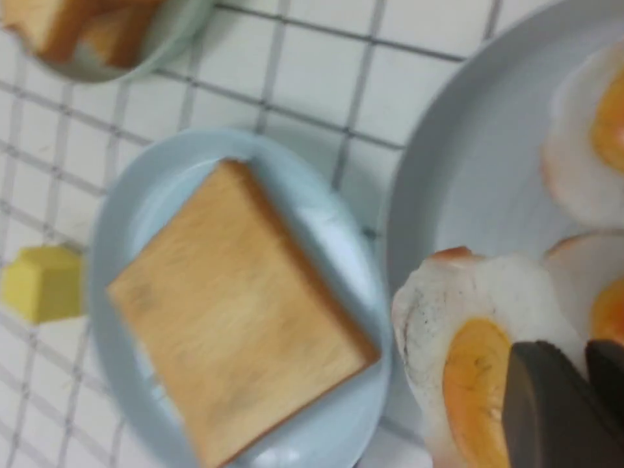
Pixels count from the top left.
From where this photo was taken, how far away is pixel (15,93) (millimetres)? 403 millimetres.
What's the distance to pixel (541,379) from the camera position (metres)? 0.095 metres.
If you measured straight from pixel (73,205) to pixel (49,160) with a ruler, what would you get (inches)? 1.4 inches.
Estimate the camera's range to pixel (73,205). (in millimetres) 377 millimetres.
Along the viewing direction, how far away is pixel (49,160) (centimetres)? 38.7 centimetres.
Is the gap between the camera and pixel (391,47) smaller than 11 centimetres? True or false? False.
